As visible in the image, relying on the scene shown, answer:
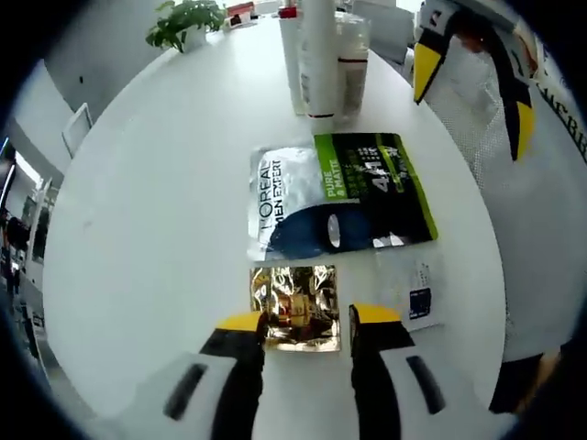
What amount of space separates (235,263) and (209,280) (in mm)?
27

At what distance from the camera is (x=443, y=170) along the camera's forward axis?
16.0 centimetres

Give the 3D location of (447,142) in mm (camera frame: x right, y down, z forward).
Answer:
(189, -97, 175)

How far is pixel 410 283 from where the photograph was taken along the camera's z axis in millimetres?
124

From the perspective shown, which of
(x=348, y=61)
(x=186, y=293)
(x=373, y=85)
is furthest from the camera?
(x=373, y=85)

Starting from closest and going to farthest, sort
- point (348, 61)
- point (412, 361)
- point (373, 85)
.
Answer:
1. point (412, 361)
2. point (348, 61)
3. point (373, 85)

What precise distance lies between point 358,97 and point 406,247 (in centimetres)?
14.1

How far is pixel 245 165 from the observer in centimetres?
17.9

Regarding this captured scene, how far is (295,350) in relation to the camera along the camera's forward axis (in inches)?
4.52

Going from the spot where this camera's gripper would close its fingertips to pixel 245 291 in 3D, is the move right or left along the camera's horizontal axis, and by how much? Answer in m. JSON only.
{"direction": "left", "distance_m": 0.036}

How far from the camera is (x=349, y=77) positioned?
0.128m

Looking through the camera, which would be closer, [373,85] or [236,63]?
[373,85]

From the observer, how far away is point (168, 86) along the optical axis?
32.5 cm

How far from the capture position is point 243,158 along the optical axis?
0.183 meters

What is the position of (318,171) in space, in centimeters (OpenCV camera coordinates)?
(1.9, -4.1, 16.4)

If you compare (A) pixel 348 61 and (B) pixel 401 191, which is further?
(B) pixel 401 191

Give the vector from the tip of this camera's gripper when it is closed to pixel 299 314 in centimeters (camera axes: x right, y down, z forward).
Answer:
(0.4, 1.7, 0.0)

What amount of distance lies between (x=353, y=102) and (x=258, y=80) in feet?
0.634

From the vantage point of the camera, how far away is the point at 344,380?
0.101 meters

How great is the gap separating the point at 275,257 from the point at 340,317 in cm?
6.5

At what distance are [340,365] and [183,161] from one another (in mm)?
254

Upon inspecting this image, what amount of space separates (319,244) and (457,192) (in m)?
0.157

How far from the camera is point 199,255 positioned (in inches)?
5.85

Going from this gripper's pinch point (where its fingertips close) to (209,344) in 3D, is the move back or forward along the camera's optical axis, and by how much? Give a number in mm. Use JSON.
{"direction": "back", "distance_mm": 58}

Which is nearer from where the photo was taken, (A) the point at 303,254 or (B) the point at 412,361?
(B) the point at 412,361

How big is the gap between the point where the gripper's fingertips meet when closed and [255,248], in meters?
0.045

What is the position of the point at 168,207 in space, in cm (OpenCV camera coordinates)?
(-13.6, -1.2, 17.1)
